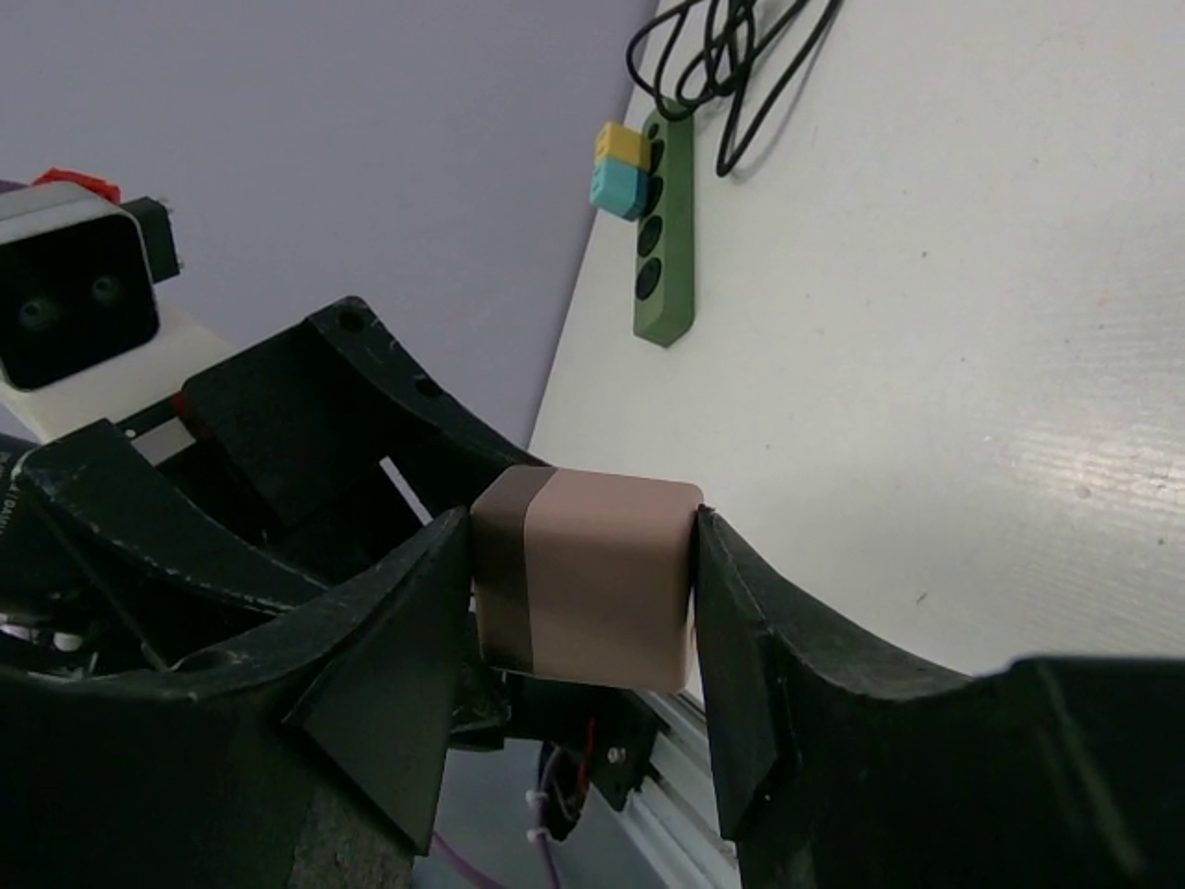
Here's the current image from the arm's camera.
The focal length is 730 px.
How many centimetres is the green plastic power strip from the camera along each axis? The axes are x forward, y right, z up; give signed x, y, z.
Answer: (57.1, 4.4, 12.1)
